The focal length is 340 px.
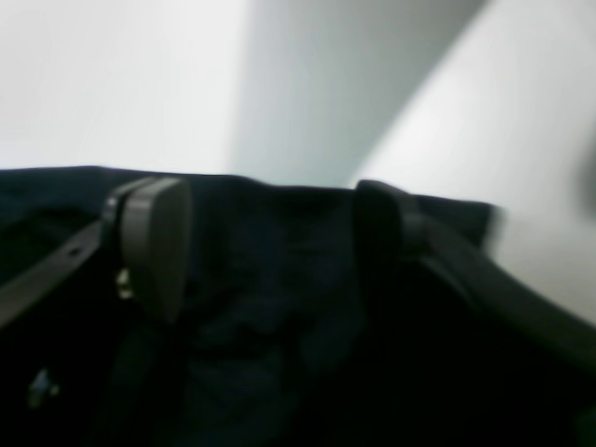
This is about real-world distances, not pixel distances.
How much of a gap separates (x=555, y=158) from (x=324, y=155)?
0.134 meters

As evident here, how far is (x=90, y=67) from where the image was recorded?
0.771 feet

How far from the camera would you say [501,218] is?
211 mm

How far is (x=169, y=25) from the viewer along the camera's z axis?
0.771 feet

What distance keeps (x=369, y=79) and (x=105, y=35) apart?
193mm

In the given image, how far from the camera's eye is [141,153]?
0.227m

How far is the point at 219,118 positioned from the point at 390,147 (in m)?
0.113

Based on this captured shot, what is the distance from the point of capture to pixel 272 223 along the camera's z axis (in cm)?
18.7

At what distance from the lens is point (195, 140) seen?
8.87 inches

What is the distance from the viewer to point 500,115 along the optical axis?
21.7cm

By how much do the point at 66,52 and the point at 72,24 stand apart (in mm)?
22

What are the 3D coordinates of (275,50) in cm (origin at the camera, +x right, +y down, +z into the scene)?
(-1.5, -11.6, 22.8)

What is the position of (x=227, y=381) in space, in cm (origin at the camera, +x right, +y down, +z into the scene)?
(-3.7, 8.2, 17.4)

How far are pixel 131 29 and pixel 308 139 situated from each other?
0.155 meters

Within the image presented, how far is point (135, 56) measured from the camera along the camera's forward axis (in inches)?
9.21

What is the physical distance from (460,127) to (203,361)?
0.203m

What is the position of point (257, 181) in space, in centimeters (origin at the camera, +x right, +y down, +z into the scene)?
(-2.5, -2.6, 20.8)

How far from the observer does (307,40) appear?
228 mm
